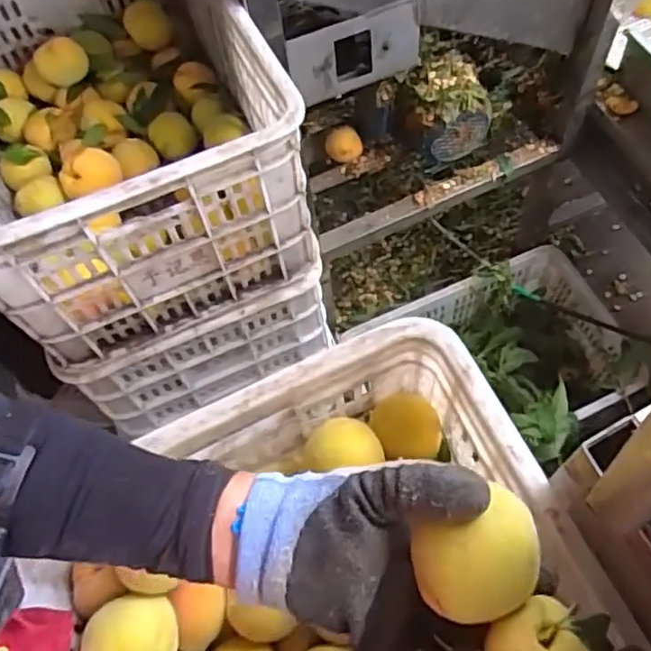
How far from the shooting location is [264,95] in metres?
0.686

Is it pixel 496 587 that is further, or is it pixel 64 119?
pixel 64 119

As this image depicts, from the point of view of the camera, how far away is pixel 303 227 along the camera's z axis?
2.544 ft

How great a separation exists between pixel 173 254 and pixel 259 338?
24.0 cm

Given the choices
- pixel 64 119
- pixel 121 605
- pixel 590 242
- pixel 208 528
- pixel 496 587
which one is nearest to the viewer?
pixel 496 587

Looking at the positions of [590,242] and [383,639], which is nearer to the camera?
[383,639]

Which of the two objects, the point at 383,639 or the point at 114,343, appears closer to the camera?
the point at 383,639

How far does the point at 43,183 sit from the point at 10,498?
0.619 meters

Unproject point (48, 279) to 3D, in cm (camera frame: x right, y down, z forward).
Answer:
(-26.2, -4.8, 64.8)

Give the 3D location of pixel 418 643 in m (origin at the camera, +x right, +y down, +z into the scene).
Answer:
(0.052, 0.168, 0.359)

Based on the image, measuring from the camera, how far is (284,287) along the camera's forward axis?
84.2cm

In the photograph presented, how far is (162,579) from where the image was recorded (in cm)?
51.4

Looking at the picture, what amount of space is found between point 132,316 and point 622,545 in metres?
0.569

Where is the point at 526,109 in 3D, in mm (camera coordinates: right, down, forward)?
(418, -450, 1277)

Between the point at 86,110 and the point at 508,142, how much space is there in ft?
2.762

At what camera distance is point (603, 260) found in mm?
1668

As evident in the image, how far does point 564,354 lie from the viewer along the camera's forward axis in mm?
1408

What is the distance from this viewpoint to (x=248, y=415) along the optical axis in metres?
0.494

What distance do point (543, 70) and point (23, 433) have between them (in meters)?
1.179

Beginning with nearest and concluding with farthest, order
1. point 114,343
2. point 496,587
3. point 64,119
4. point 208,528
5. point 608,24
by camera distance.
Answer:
point 496,587 → point 208,528 → point 114,343 → point 64,119 → point 608,24

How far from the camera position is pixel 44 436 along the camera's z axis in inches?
14.29

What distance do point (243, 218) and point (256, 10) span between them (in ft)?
0.808

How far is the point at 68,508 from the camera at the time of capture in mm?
355
